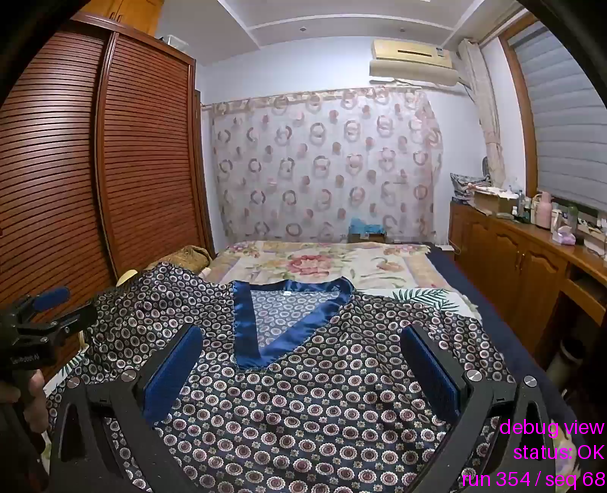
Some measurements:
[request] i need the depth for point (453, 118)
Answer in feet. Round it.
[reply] approx. 5 ft
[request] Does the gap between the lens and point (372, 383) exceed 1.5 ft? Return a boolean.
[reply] false
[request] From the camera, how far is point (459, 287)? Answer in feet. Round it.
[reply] approx. 3 ft
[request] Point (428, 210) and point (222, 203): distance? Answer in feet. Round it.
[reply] approx. 7 ft
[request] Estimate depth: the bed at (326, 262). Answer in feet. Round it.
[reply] approx. 4 ft
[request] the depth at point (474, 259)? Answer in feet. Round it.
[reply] approx. 5 ft
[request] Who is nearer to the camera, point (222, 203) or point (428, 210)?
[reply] point (428, 210)
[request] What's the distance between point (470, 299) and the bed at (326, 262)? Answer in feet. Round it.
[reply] approx. 3 ft
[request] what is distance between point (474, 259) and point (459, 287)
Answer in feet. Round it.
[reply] approx. 3 ft
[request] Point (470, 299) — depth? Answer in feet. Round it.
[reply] approx. 3 ft
